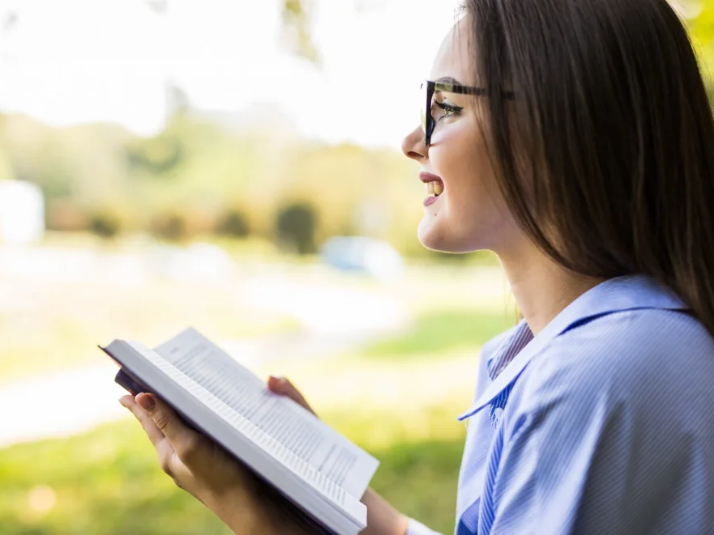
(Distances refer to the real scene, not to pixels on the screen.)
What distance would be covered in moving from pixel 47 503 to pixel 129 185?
10.9 metres

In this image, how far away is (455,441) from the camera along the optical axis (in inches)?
206

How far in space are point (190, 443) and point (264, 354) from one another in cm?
810

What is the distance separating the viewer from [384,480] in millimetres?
4432

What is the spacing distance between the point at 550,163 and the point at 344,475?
22.0 inches

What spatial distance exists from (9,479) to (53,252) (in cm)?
953

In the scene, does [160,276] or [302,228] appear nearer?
[160,276]

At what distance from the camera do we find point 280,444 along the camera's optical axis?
3.49 ft

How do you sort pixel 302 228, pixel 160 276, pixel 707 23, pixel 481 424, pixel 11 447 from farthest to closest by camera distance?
pixel 302 228 → pixel 160 276 → pixel 11 447 → pixel 707 23 → pixel 481 424

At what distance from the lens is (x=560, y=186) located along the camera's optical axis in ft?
3.03

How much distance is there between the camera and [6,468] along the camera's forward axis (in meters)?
4.87

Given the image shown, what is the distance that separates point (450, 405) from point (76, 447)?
2.89 meters

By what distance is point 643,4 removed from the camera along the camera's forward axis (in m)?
0.94

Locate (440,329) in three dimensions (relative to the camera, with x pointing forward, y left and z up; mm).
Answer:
(11257, -1219, -899)

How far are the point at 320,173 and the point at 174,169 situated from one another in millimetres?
2901

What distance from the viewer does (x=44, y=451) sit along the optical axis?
5.14 m

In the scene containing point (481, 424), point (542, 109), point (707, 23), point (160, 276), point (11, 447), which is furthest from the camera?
point (160, 276)

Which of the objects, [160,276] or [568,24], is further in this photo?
[160,276]

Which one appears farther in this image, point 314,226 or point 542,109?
point 314,226

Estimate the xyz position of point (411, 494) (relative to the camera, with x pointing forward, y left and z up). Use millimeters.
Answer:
(4145, -292, -1223)

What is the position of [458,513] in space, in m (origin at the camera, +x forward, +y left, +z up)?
(1.06, -0.14, -0.34)

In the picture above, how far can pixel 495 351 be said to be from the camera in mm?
1267

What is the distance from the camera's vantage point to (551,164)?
3.03 feet
